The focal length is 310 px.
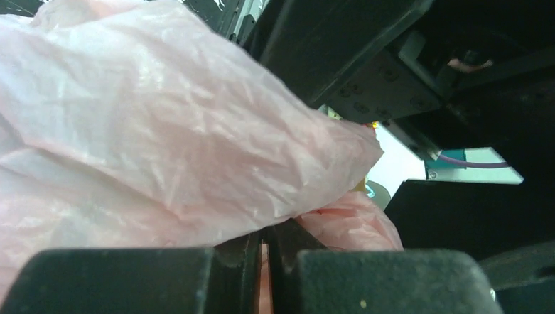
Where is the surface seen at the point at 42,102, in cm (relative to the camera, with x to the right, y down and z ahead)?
(-6.6, -1.5, 8.4)

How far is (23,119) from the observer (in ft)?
0.273

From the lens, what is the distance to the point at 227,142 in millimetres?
78

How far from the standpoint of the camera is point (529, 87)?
7.4 cm

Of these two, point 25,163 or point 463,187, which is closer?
point 25,163

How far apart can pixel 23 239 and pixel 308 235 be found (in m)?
0.082

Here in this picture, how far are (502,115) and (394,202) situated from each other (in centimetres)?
6.9

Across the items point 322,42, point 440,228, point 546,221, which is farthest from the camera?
point 440,228

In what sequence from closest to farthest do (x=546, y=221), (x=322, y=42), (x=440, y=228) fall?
1. (x=322, y=42)
2. (x=546, y=221)
3. (x=440, y=228)

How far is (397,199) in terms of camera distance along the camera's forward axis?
144 mm

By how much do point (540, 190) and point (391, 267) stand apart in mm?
93

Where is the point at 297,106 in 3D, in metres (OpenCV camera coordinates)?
(0.005, -0.012, 0.077)

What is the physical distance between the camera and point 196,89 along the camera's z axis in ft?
0.259

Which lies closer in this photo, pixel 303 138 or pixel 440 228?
pixel 303 138

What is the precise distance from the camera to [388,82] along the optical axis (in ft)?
0.328

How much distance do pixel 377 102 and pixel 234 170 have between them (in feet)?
0.203

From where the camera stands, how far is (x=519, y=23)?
0.261 feet

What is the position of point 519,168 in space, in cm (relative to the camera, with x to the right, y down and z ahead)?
(7.8, 0.4, 10.0)

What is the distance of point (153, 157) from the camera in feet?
0.271

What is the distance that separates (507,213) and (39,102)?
0.145 meters

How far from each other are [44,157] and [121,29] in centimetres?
4.2

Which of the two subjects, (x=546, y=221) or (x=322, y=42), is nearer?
(x=322, y=42)

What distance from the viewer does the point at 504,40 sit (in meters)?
0.083
